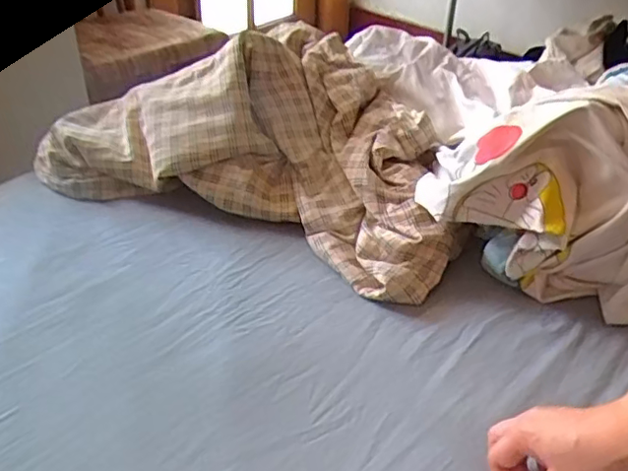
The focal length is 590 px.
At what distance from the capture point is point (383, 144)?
823mm

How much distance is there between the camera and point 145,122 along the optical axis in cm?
83.7

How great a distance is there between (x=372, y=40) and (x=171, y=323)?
0.671 meters

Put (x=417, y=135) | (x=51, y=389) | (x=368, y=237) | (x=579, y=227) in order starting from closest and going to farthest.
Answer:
1. (x=51, y=389)
2. (x=579, y=227)
3. (x=368, y=237)
4. (x=417, y=135)

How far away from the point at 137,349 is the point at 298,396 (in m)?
0.181

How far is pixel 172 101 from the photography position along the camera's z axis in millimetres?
820

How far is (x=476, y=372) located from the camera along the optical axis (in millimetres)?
633

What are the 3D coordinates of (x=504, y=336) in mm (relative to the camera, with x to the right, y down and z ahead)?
(217, 115, 677)

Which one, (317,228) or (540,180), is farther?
(317,228)

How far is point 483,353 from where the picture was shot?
2.160 ft

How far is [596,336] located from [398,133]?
1.192ft

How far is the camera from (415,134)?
32.78 inches

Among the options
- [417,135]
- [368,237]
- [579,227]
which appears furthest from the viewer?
[417,135]

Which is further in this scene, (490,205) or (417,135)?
(417,135)

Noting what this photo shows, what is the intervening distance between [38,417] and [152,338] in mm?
132

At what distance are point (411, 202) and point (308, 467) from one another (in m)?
0.354

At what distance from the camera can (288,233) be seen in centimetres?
81.0

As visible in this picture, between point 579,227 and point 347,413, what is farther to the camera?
point 579,227

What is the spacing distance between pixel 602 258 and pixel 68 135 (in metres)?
0.712

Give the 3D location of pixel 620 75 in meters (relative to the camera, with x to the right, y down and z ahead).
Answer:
(0.536, -0.280, 1.038)

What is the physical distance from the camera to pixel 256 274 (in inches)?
28.90

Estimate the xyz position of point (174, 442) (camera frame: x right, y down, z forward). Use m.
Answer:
(-0.131, 0.195, 0.558)

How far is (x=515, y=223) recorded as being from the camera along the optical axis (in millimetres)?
647
